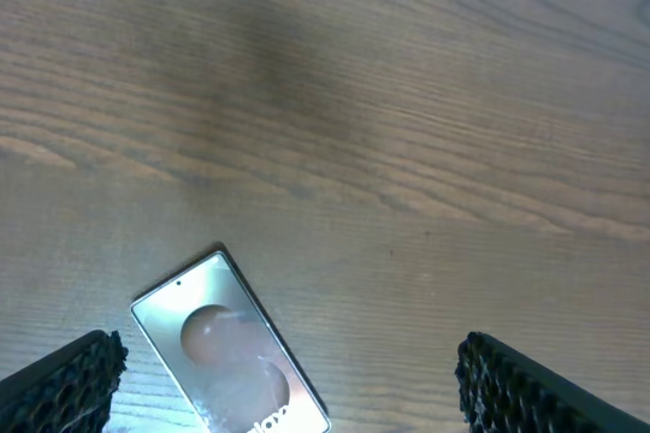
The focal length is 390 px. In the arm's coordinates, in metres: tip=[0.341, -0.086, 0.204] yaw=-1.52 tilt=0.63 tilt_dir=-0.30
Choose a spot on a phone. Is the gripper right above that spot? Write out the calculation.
Phone: at (207, 326)
Where the gripper would land: (223, 296)
Gap right in the picture ≈ -0.010 m
Gap up in the picture ≈ -0.022 m
Picture right, in the arm's axes = (cos(yaw), sin(yaw)) = (cos(-1.52), sin(-1.52)) = (0.051, -0.999)
Picture up, in the arm's axes = (-sin(yaw), cos(yaw)) = (0.999, 0.051)
Move = gap right * picture right + gap up * picture up = -0.010 * (0.051, -0.999) + (-0.022) * (0.999, 0.051) = (-0.022, 0.009) m
Target = tip + move = (0.341, -0.086) + (-0.022, 0.009) = (0.319, -0.077) m
Distance to move = sqrt((-0.022)^2 + 0.009^2) = 0.024 m
Lined up (within 0.02 m)? 0.024 >= 0.02, so no
